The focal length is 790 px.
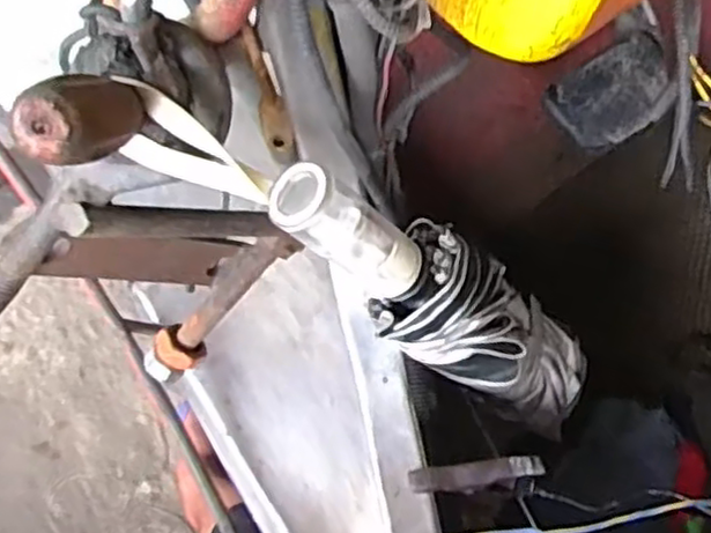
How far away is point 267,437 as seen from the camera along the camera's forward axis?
706 millimetres

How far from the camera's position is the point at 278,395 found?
0.722 m

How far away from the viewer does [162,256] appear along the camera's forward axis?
0.459 meters

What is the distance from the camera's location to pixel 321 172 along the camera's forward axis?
0.330m

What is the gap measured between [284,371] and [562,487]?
10.94 inches

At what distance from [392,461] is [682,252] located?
366 millimetres

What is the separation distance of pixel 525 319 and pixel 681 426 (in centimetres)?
22.2

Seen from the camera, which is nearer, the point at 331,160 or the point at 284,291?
the point at 331,160

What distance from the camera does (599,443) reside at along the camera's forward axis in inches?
22.42

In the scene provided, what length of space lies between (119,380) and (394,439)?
0.960 metres

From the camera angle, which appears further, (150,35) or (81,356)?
(81,356)

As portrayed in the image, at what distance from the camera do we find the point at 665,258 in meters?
0.642

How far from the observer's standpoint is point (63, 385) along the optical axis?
1326mm

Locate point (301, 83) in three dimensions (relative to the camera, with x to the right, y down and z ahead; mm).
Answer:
(-23, -80, 356)

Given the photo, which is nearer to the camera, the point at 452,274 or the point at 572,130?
the point at 452,274

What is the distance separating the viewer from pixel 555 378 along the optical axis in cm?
48.8

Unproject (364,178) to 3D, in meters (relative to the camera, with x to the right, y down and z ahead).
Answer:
(0.005, -0.045, 0.411)

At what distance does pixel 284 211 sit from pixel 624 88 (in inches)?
11.94

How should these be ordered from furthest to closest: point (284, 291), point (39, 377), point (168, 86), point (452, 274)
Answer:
point (39, 377) → point (284, 291) → point (452, 274) → point (168, 86)

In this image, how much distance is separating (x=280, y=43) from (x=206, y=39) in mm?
31

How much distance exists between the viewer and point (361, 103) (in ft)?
1.318

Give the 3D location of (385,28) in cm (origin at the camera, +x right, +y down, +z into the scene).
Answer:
(1.3, -9.9, 33.4)

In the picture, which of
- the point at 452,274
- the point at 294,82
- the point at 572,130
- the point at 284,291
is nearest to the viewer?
the point at 294,82
